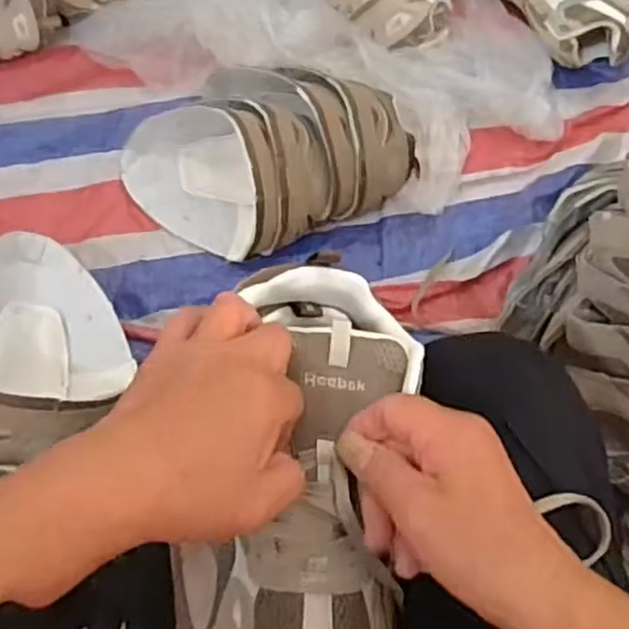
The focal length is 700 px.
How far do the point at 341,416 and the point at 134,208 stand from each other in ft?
1.876

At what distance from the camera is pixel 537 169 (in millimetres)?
891

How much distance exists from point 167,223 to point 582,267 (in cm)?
48.3

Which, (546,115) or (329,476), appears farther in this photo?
(546,115)

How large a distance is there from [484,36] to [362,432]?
71.6cm

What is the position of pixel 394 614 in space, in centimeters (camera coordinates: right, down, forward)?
(4.3, 16.3, 42.1)

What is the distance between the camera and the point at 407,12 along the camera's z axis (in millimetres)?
872

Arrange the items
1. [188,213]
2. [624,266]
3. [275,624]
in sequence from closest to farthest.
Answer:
[275,624] < [624,266] < [188,213]

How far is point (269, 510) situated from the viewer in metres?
0.324

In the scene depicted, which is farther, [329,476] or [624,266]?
[624,266]

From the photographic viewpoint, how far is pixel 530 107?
87.9 centimetres

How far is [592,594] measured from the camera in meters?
0.315

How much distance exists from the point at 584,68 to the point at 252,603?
2.798 ft

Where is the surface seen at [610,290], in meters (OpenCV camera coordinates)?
(0.253, -0.024, 0.614)

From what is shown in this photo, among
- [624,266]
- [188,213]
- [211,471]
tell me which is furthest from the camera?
[188,213]

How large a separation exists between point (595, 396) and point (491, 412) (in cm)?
26.3

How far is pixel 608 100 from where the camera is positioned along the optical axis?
0.946 metres

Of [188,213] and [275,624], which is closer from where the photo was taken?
[275,624]

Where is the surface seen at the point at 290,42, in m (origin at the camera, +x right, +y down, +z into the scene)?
(-0.029, -0.330, 0.809)

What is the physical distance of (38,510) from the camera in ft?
0.902

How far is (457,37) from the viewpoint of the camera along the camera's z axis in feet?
2.978

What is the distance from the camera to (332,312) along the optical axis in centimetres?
45.1

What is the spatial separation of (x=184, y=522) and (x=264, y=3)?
2.196 ft
